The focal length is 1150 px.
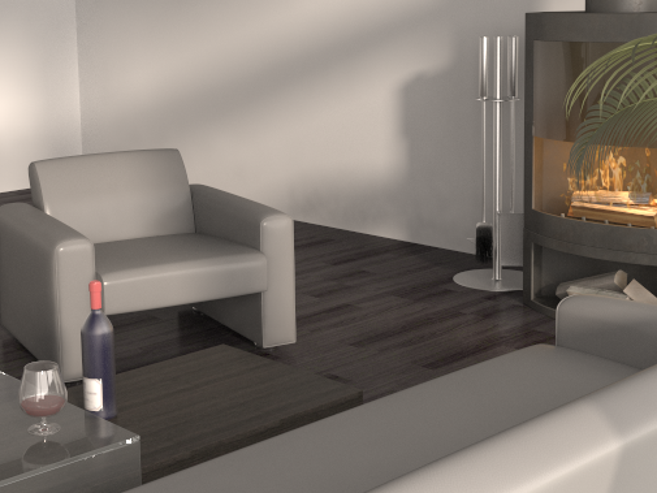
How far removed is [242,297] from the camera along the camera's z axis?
176 inches

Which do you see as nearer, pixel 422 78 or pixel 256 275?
pixel 256 275

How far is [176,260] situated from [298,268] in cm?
167

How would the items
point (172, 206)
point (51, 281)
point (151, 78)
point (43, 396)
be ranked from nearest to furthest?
1. point (43, 396)
2. point (51, 281)
3. point (172, 206)
4. point (151, 78)

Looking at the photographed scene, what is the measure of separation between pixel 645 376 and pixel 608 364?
41.0 inches

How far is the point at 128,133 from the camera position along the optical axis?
7.95m

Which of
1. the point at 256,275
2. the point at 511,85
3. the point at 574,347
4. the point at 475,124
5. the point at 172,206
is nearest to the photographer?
the point at 574,347

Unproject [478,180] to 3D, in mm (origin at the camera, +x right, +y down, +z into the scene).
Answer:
(746, -338, 5908)

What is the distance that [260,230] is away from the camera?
169 inches

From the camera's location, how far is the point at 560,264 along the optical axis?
5.15m

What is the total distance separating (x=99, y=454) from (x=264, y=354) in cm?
182

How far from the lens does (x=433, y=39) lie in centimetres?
594

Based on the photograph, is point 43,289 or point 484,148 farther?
point 484,148

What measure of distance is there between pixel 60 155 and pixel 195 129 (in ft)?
4.57

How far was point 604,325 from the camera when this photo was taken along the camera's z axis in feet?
10.0

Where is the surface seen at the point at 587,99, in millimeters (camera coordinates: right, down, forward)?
(993, -571, 4553)

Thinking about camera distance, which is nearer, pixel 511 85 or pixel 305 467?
pixel 305 467

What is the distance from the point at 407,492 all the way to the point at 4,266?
127 inches

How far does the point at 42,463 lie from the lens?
2525 mm

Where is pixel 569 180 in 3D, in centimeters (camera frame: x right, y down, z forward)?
(96, -27, 478)

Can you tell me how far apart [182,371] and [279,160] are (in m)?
3.59

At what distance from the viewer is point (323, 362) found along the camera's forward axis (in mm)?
4319

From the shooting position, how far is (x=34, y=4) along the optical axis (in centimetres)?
791
